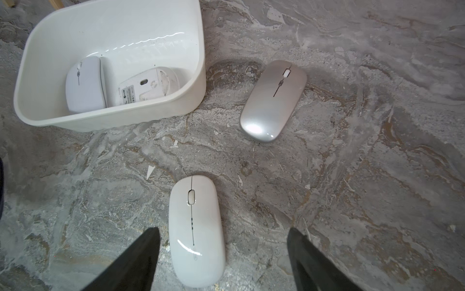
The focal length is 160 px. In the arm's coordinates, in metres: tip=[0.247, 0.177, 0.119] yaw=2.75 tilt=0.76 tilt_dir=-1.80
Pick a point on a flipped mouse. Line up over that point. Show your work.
Flipped mouse: at (148, 85)
Where the gripper would land: (237, 214)
Error right in the image ≈ -0.114 m
Error up in the image ≈ 0.152 m
Image right, in the arm's axes = (cos(yaw), sin(yaw)) = (cos(2.75), sin(2.75)) = (-0.924, 0.382)
Image up, in the arm's axes = (-sin(yaw), cos(yaw)) = (-0.382, -0.924)
Move = error right * image right + error up * image up = -0.114 * (-0.924, 0.382) + 0.152 * (-0.382, -0.924) = (0.047, -0.184) m
Target = tip + move = (0.247, 0.177) + (0.047, -0.184) = (0.294, -0.007) m
Distance to move = sqrt(0.047^2 + (-0.184)^2) = 0.190 m
Already lined up (within 0.02 m)? 0.190 >= 0.02, so no
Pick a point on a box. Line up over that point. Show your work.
Box: at (113, 118)
Where the gripper would land: (237, 214)
Error right in the image ≈ -0.149 m
Error up in the image ≈ 0.106 m
Image right, in the arm's axes = (cos(yaw), sin(yaw)) = (cos(2.75), sin(2.75)) = (-0.924, 0.382)
Image up, in the arm's axes = (-sin(yaw), cos(yaw)) = (-0.382, -0.924)
Move = error right * image right + error up * image up = -0.149 * (-0.924, 0.382) + 0.106 * (-0.382, -0.924) = (0.097, -0.155) m
Target = tip + move = (0.247, 0.177) + (0.097, -0.155) = (0.344, 0.022) m
Distance to move = sqrt(0.097^2 + (-0.155)^2) = 0.183 m
Already lined up (within 0.02 m)? 0.183 >= 0.02, so no
